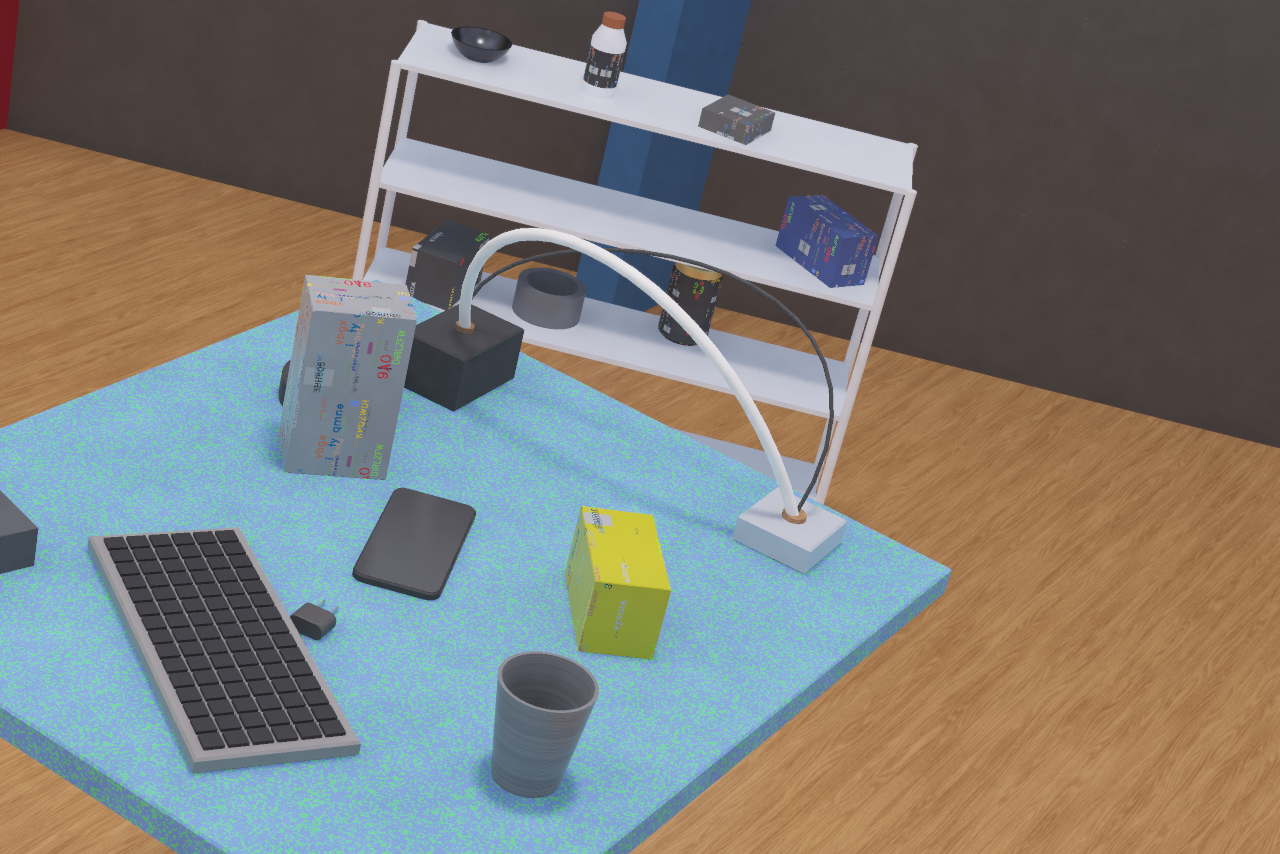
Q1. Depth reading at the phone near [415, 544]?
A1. 204 cm

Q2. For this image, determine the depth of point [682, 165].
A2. 457 cm

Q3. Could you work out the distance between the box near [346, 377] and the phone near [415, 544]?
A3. 16 cm

